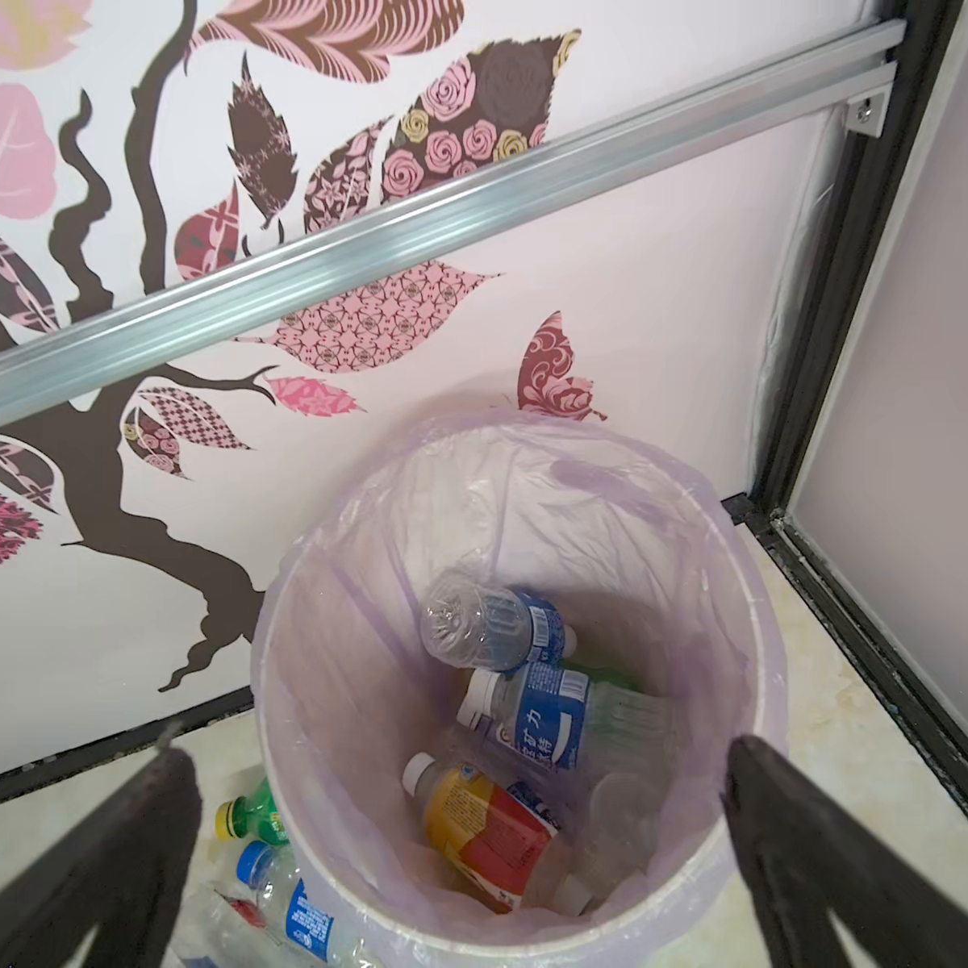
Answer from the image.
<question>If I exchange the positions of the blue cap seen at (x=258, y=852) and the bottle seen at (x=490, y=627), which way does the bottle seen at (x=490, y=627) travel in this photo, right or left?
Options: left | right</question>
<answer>left</answer>
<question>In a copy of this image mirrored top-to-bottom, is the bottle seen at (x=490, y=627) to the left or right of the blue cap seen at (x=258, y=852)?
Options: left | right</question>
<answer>right</answer>
